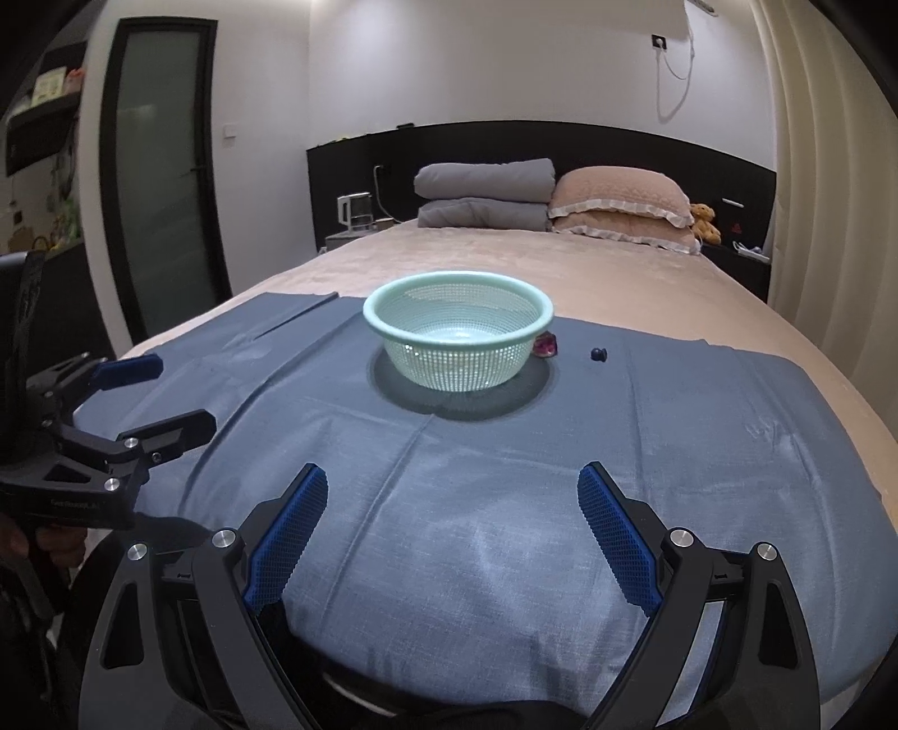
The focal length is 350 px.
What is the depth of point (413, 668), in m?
0.144
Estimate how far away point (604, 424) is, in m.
0.305
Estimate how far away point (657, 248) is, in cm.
114.8
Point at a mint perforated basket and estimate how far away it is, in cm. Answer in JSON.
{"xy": [428, 341], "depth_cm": 29.4}
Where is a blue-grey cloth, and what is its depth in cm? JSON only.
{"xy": [453, 574], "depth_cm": 19.3}
